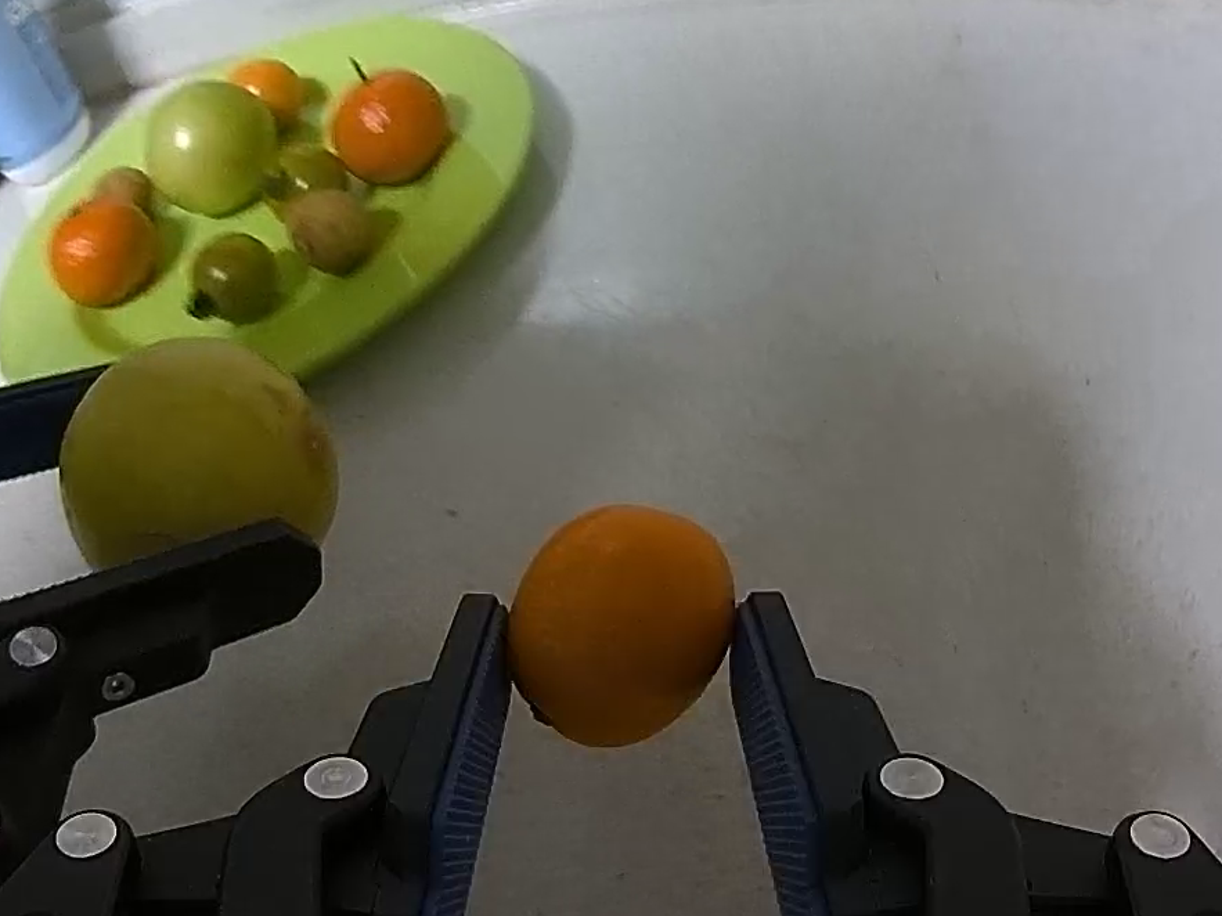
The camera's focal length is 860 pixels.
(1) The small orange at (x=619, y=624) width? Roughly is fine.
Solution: It's about 1 inch across.
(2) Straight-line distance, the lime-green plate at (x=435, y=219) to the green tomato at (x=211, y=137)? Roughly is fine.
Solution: I get 4 inches.
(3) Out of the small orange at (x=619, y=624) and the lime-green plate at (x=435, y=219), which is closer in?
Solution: the small orange
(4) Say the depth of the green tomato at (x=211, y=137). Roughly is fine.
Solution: Roughly 10 inches from the viewpoint.
